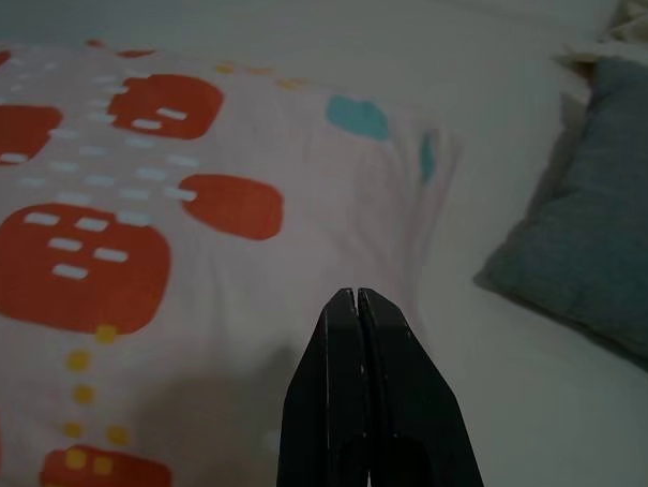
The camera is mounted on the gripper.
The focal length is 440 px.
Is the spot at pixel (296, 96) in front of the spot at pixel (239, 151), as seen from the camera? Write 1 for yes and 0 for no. 0
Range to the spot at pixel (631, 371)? 406 mm
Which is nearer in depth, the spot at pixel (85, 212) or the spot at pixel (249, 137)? the spot at pixel (85, 212)
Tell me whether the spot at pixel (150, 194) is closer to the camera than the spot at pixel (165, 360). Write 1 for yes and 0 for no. 0
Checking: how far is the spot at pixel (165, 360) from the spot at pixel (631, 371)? 415 mm
